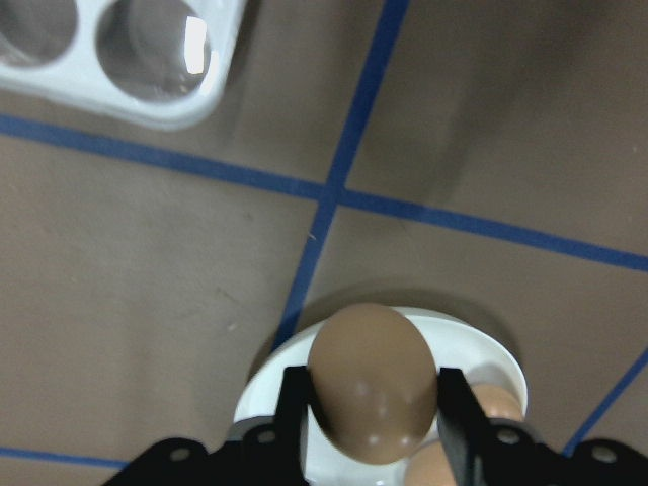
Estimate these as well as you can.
Looking at this photo, is the surface at 250,365 or the surface at 355,382 farther from where the picture was taken? Reply in plain English.

The surface at 250,365 is further.

Is the camera more than 40 cm away from the surface at 395,97? (Y/N)

N.

How big is the depth gap between the surface at 265,305 and the surface at 432,123? No need to be exact. Reply in plain English.

That's about 4 cm.

